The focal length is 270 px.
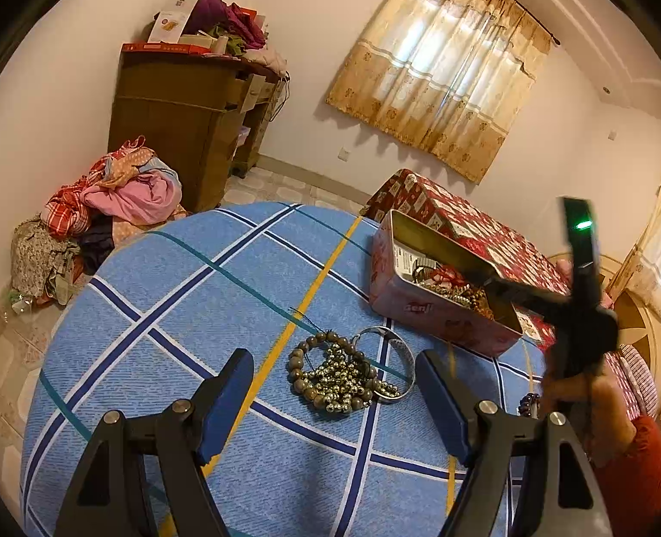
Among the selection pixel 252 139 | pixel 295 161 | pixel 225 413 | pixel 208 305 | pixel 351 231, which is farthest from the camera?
pixel 295 161

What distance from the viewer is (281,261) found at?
0.797 feet

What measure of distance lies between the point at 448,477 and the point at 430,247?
0.30m

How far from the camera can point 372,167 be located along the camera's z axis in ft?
6.88

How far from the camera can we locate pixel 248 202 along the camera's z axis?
1.55 m

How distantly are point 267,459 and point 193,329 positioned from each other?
92 mm

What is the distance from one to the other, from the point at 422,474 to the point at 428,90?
223.6 cm

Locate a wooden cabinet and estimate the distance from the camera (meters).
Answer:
(180, 124), 0.804 meters

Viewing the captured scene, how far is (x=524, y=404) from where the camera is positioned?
215 millimetres

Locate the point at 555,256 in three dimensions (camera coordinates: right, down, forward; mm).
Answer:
(2178, -153, 1875)

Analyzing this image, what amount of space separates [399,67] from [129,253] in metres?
2.13

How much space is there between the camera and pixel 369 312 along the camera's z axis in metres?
0.25

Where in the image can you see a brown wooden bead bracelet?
[303,371]

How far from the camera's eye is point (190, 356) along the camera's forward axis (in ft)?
0.45

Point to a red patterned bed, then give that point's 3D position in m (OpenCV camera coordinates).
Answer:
(455, 219), at (0.417, -0.169, 0.805)

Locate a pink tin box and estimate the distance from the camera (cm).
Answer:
(421, 307), 24.1 cm

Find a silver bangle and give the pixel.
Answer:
[402,365]

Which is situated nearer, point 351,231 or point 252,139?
point 351,231

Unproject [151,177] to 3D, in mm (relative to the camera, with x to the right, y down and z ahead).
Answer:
(-678, -353, 792)

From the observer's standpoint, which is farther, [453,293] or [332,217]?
[332,217]

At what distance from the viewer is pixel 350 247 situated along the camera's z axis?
314 mm

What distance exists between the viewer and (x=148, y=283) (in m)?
0.15

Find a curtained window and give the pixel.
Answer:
[447, 72]
